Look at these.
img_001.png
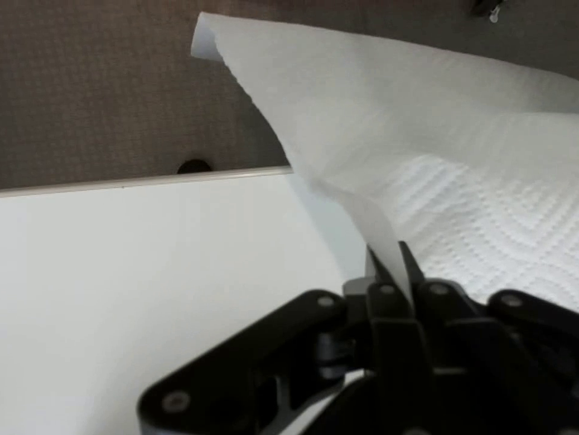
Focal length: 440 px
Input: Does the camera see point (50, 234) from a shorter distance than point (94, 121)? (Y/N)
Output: Y
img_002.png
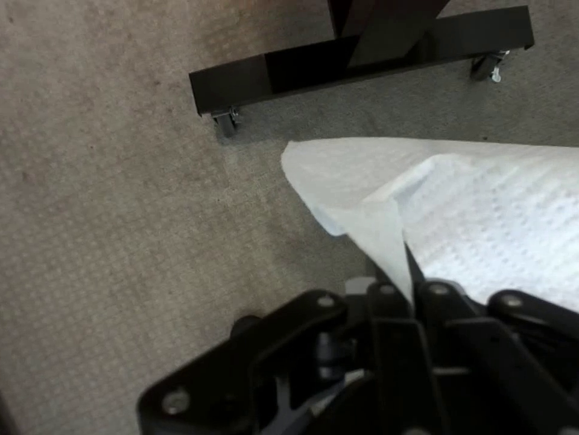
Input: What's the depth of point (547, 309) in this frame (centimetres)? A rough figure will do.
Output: 11
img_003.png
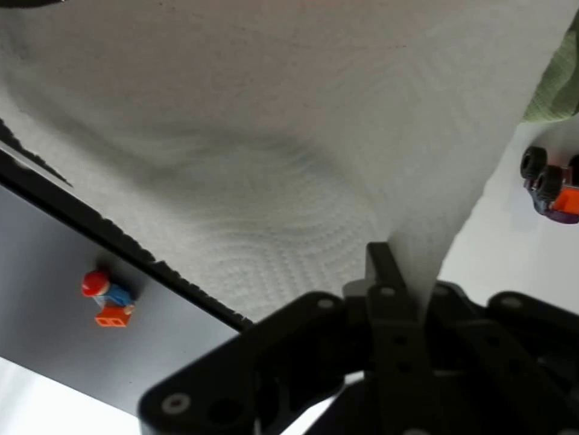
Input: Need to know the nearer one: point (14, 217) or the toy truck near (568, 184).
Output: point (14, 217)
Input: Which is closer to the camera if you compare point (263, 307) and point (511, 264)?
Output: point (263, 307)
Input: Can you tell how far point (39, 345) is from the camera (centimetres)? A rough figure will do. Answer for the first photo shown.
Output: 28
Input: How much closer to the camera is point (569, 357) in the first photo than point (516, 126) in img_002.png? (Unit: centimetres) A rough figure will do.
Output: 81
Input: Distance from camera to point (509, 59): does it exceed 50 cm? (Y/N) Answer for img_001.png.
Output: Y
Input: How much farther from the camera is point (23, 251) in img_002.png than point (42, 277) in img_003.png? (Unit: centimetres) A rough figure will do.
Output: 65
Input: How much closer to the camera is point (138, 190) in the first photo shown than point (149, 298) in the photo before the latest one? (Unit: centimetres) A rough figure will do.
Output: 64
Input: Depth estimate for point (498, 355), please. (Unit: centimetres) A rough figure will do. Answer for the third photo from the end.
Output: 9
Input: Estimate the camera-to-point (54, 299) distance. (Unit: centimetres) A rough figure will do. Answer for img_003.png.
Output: 25
